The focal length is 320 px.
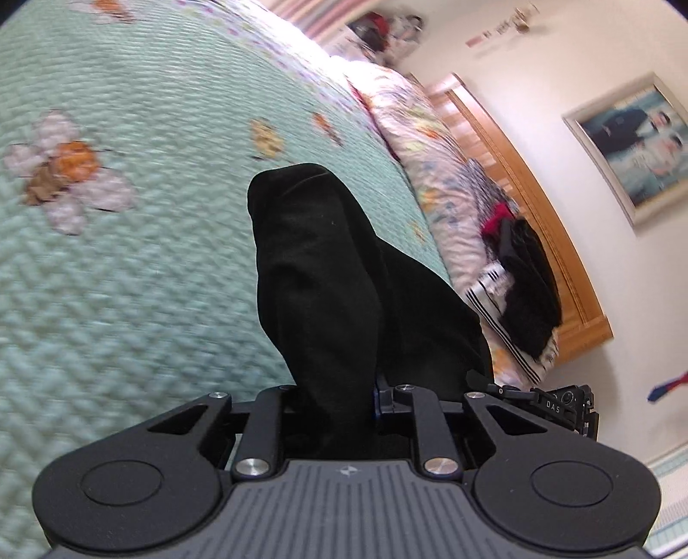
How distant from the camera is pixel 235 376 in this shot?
0.237 m

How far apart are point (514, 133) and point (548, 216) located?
23.61 inches

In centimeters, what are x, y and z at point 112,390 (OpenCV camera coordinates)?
(-14.4, 5.6, 15.2)

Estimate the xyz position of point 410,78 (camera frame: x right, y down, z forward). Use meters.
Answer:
(0.455, -1.602, 1.926)

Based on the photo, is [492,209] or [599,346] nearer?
[492,209]

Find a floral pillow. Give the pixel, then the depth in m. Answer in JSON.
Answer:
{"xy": [430, 146], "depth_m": 1.143}

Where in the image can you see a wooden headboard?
(538, 224)

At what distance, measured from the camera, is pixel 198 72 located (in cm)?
36.7

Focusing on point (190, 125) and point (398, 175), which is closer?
point (190, 125)

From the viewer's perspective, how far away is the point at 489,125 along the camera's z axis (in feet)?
4.937

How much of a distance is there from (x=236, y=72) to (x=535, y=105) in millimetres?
1805

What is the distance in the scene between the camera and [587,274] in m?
1.296

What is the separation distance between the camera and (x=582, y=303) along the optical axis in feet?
3.879

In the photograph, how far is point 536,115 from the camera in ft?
4.722

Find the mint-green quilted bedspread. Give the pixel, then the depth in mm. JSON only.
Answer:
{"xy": [129, 258], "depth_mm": 199}

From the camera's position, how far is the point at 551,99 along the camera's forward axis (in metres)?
1.375

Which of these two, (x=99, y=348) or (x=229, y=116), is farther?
(x=229, y=116)

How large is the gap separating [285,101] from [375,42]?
1885 millimetres

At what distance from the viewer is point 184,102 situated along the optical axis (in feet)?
1.034

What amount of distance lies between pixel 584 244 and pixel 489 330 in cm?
96.4

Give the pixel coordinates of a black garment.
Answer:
(327, 275)
